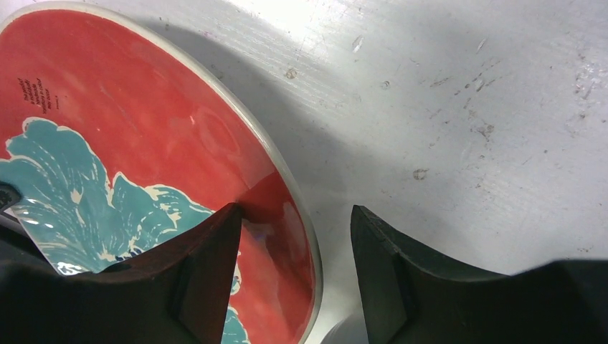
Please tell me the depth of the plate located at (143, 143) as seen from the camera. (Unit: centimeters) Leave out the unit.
15.9
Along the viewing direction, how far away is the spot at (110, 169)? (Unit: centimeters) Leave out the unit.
17.8
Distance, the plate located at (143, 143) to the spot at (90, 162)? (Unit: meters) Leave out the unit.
0.048
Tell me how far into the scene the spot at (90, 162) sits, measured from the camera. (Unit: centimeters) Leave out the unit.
18.1
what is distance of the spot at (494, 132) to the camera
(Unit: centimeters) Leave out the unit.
13.5
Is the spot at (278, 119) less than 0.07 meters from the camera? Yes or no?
No
